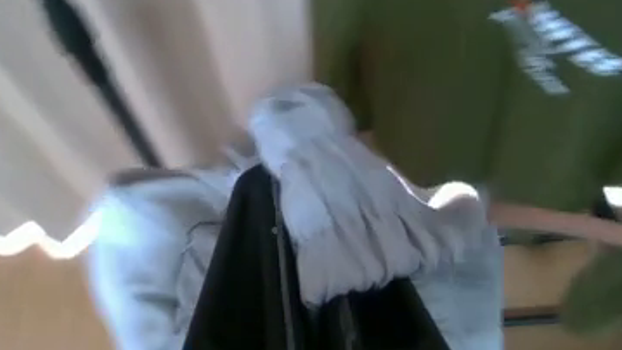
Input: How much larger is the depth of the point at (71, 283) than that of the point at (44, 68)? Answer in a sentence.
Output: The point at (71, 283) sits deeper in the scene than the point at (44, 68), by 0.561m.
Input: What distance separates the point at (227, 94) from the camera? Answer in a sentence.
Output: Relative to the camera, the point at (227, 94) sits at a depth of 0.935m.
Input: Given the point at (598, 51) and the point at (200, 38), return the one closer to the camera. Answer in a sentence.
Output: Checking the point at (598, 51) against the point at (200, 38), the one with less depth is the point at (598, 51).
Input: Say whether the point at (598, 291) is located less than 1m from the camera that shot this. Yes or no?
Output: yes
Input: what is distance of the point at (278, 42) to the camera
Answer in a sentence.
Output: The z-distance from the camera to the point at (278, 42) is 0.784m.
